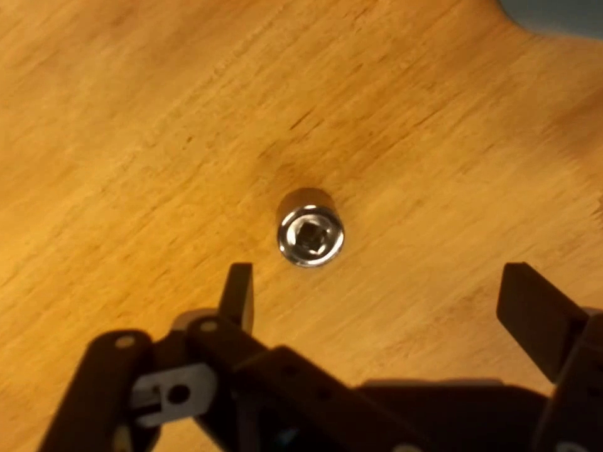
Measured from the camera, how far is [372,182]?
19.9 cm

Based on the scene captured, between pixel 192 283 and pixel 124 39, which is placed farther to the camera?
pixel 192 283

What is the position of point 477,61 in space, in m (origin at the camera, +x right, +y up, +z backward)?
(0.070, 0.066, -0.185)

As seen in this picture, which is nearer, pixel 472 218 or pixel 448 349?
pixel 472 218

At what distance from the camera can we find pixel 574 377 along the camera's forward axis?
9.0cm

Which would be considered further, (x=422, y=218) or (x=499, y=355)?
(x=499, y=355)

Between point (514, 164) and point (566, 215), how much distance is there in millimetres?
35

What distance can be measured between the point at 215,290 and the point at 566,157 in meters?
0.165

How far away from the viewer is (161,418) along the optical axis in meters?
0.112

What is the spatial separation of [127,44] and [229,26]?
0.040 metres

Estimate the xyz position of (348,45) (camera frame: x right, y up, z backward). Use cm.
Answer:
(1.9, 7.1, -18.1)

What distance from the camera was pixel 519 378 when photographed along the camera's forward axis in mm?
233

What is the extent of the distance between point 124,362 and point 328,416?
46mm

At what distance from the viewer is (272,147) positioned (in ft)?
0.631

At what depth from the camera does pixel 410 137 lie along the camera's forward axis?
19.3 centimetres

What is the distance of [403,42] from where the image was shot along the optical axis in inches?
7.15

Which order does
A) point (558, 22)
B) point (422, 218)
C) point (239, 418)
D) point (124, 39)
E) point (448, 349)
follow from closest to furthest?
point (239, 418)
point (558, 22)
point (124, 39)
point (422, 218)
point (448, 349)

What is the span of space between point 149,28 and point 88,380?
137 millimetres

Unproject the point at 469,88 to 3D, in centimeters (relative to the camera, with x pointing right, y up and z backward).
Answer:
(6.8, 5.6, -18.8)

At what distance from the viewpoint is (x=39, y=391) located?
22.5 cm

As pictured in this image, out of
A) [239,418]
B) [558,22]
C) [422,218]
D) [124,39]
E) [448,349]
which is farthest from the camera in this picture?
[448,349]

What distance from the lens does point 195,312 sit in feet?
0.700

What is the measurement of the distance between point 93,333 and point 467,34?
20.9 cm
